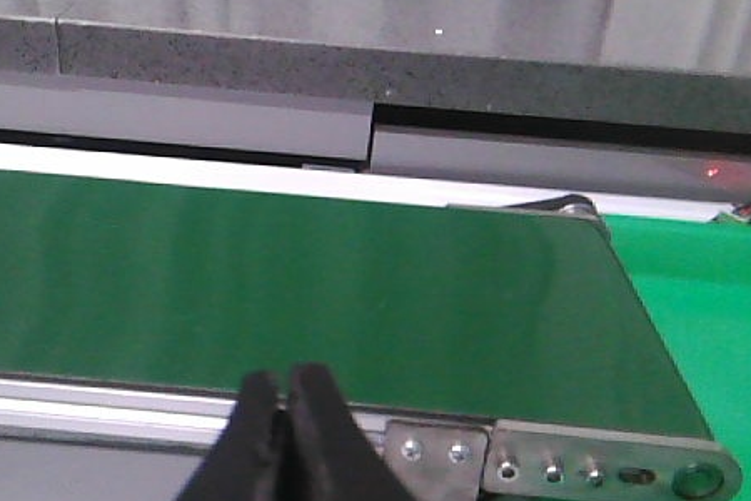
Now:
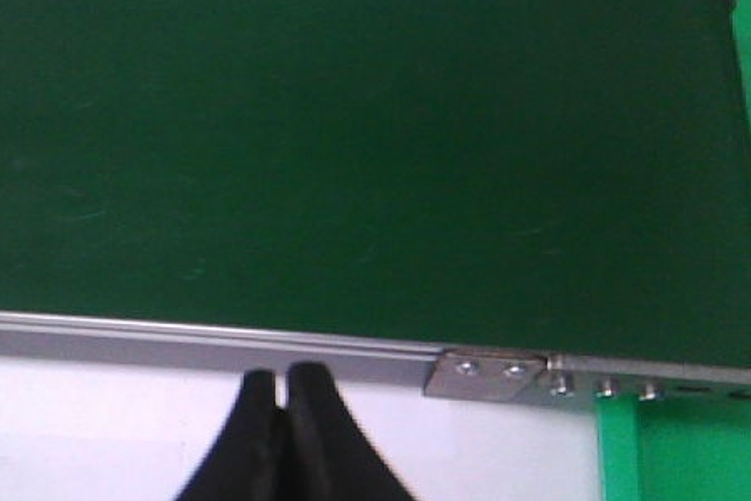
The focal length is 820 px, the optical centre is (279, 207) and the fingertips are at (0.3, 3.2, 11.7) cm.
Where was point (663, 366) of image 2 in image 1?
[599, 431]
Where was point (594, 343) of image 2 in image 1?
[531, 414]
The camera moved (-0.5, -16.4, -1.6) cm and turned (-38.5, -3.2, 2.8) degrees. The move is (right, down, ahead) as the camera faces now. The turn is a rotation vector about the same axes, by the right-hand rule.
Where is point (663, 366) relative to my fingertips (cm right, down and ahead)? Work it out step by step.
Same point in image 1: (599, 431)
Lens distortion: small
Without the rotation = (599, 431) rotated by (38.5, 3.2, -2.8) degrees = (671, -166)
Shift in y = -166 - 366 = -532 px
Pixels from centre = -166 - 207 = -373 px
Depth = (focal length * move down - pixels from centre * move ahead) / shift = (820 * (-16.4) - (-373) * (-1.6)) / (-532) = (-13448 - 596.8) / (-532) = -14044.8 / (-532) = 26.4 cm
Right of the camera: about 12.2 cm
Down from the camera: about 5.0 cm
Offset = (right, down, depth) - fingertips = (12.2, 5.0, 26.4) - (0.3, 3.2, 11.7) = (11.9, 1.8, 14.7) cm
Would the fingertips close on that exact spot? no
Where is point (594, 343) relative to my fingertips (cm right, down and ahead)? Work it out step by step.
Same point in image 1: (531, 414)
Lens distortion: small
Without the rotation = (531, 414) rotated by (38.5, 3.2, -2.8) degrees = (599, -181)
Shift in y = -181 - 343 = -524 px
Pixels from centre = -181 - 207 = -388 px
Depth = (focal length * move down - pixels from centre * move ahead) / shift = (820 * (-16.4) - (-388) * (-1.6)) / (-524) = (-13448 - 620.8) / (-524) = -14068.8 / (-524) = 26.8 cm
Right of the camera = (x - centre x) * depth / focal length = (594 - 279) * 26.8 / 820 = 10.3 cm
Down from the camera = (y - centre y) * depth / focal length = (343 - 207) * 26.8 / 820 = 4.4 cm
Offset = (right, down, depth) - fingertips = (10.3, 4.4, 26.8) - (0.3, 3.2, 11.7) = (10.0, 1.2, 15.1) cm
Would the fingertips close on that exact spot? no
